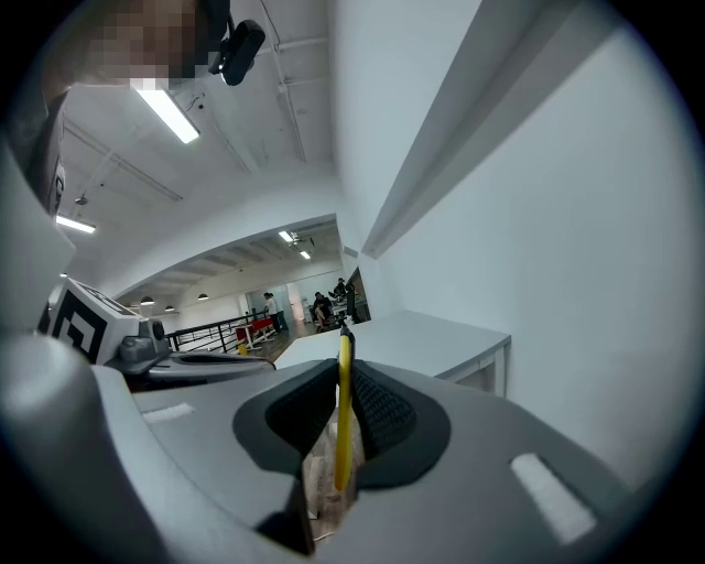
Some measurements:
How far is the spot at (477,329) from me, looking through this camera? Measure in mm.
It's about 583 mm away.
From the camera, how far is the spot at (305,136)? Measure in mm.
It's roughly 1698 mm from the lens.
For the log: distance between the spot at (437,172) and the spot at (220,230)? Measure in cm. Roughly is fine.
Looks like 270 cm.
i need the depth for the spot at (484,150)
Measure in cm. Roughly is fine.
It's 34 cm away.
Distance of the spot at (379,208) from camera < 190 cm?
yes
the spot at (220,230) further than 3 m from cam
no
